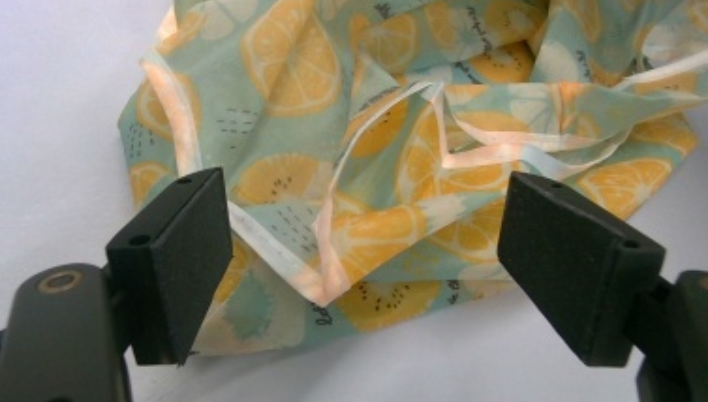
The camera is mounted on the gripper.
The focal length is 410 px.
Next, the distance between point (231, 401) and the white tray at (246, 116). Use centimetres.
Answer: No white tray in this image
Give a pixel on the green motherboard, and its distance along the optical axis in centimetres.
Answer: No green motherboard in view
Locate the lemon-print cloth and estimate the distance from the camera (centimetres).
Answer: (427, 123), 13.2cm
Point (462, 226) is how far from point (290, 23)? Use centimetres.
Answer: 9.8cm
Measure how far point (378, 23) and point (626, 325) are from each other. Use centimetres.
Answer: 17.6cm
